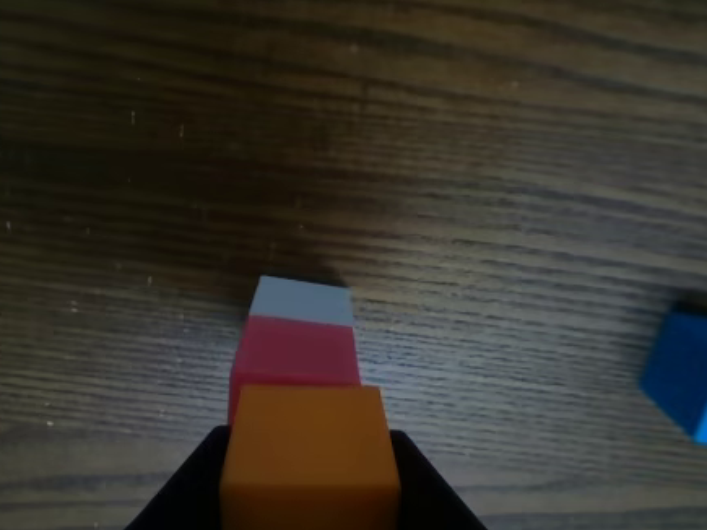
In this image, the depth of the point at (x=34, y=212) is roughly 14 centimetres.
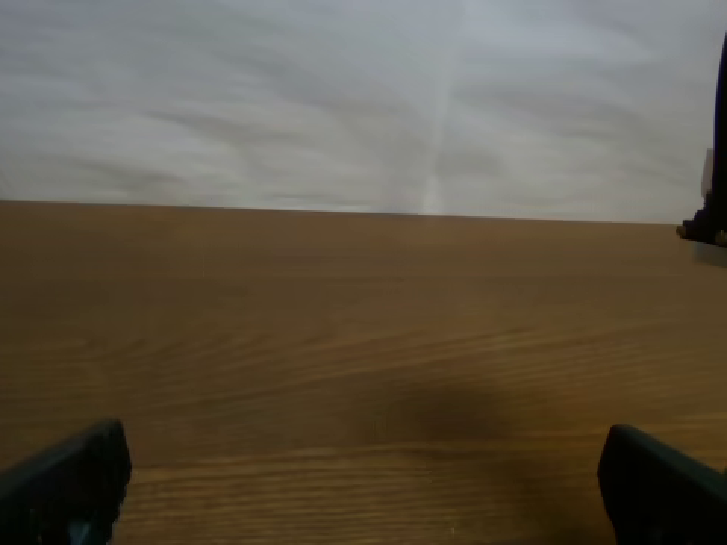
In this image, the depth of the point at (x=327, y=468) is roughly 30 centimetres.
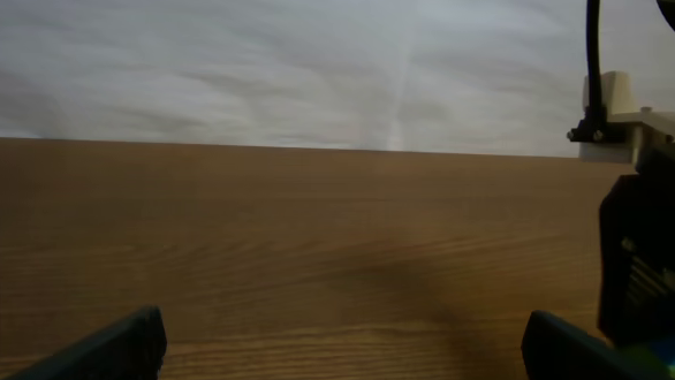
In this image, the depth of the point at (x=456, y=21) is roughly 59 centimetres.
